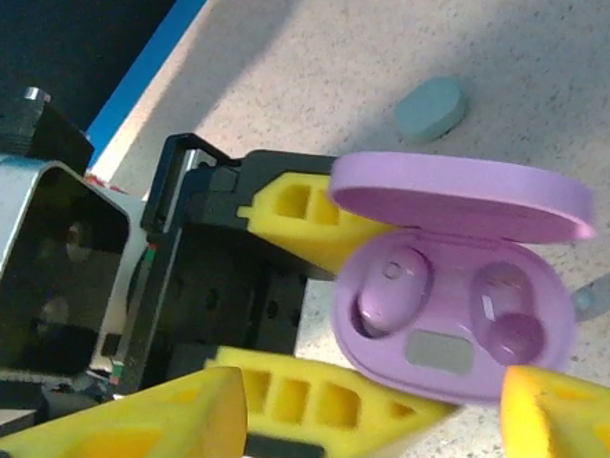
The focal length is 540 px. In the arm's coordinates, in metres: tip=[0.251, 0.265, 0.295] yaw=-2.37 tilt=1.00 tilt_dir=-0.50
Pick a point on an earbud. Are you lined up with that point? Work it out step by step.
Earbud: pixel (394, 288)
Spot straight below the gripper: (441, 412)
Gap right in the picture ≈ -0.007 m
Gap up in the picture ≈ 0.028 m
Picture right, in the arm's axes = (cos(yaw), sin(yaw)) = (cos(-2.37), sin(-2.37)) = (-0.717, -0.697)
Picture up, in the arm's axes = (-sin(yaw), cos(yaw)) = (0.697, -0.717)
Move = gap right × picture right + gap up × picture up = -0.007 × (-0.717, -0.697) + 0.028 × (0.697, -0.717) = (0.025, -0.015) m
Goal = tip + move = (0.251, 0.265) + (0.025, -0.015) = (0.276, 0.250) m
Distance to move = √(0.025² + (-0.015)²) = 0.029 m
Lined up (within 0.02 m)? 0.029 ≥ 0.02, so no
